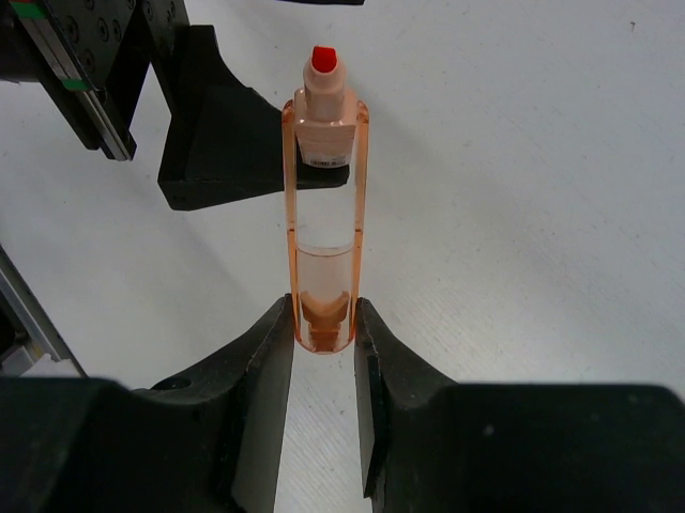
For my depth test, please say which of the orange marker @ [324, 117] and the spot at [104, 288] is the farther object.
spot at [104, 288]

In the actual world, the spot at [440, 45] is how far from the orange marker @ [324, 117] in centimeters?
29.3

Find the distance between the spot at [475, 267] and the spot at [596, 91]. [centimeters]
18.3

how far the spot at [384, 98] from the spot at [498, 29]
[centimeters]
11.9

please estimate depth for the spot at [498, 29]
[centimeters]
36.2

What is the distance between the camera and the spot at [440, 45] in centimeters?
36.3

